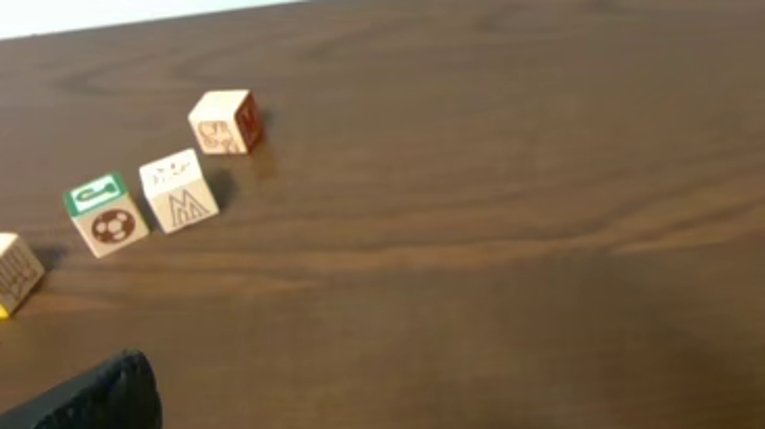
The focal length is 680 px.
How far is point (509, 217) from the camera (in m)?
0.346
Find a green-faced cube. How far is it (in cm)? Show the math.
Pixel: (103, 215)
Edge pixels: (88, 181), (121, 248)
Span in pixels = √((121 - 88)² + (248 - 181)²) = 75 px
Actual span ≈ 4.0 cm
Depth = focal length · actual span / span in pixels = 680 · 4.0 / 75 = 36.3 cm
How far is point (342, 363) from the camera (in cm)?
28.9
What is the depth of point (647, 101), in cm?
41.2
